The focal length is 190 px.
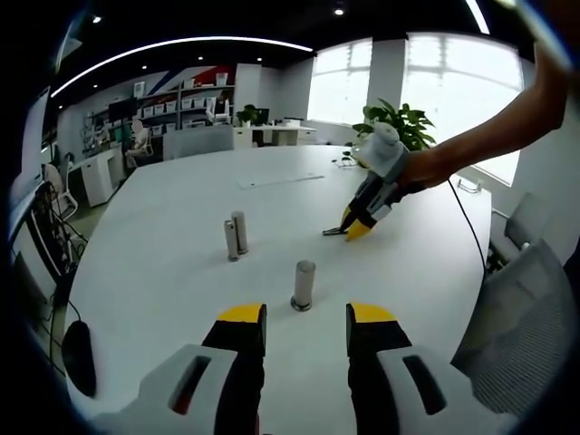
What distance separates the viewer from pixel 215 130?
3.093 feet

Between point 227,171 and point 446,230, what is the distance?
72.4cm

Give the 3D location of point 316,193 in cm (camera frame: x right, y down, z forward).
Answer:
(3.7, -7.5, 52.1)

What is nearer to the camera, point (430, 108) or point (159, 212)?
point (159, 212)

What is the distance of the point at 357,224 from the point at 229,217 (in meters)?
0.251

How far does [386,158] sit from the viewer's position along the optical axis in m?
0.243

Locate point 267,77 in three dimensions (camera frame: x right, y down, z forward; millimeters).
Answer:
(-1022, -4155, 4329)

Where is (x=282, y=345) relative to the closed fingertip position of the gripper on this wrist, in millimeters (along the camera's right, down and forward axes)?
(-25, 71, 52)

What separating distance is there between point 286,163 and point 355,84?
311.4cm

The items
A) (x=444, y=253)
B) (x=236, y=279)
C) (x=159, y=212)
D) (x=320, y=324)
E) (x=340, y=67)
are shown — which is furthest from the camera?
(x=340, y=67)

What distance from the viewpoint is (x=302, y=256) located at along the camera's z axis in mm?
294

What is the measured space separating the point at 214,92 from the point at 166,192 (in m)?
5.054

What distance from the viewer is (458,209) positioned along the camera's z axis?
567 mm

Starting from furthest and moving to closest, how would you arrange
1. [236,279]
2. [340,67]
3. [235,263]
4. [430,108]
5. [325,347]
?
[340,67] > [430,108] > [235,263] > [236,279] > [325,347]

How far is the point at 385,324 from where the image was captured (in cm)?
8.0

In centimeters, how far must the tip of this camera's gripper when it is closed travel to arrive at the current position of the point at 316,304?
11.3

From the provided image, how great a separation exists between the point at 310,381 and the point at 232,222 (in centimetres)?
21.4

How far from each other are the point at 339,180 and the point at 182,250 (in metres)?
0.522

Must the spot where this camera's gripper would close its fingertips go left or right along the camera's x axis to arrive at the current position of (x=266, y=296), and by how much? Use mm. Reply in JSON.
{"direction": "left", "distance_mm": 49}

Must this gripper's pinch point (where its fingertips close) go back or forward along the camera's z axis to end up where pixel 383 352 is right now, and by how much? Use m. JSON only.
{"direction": "back", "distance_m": 0.057}

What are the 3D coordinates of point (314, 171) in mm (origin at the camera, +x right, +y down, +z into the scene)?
(44, -183, 696)

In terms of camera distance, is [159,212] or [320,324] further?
[159,212]

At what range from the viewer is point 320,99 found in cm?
353.4

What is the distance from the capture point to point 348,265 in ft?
0.929

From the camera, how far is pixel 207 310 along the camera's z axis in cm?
18.9

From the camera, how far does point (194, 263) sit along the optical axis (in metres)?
0.252

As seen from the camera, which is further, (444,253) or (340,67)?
(340,67)
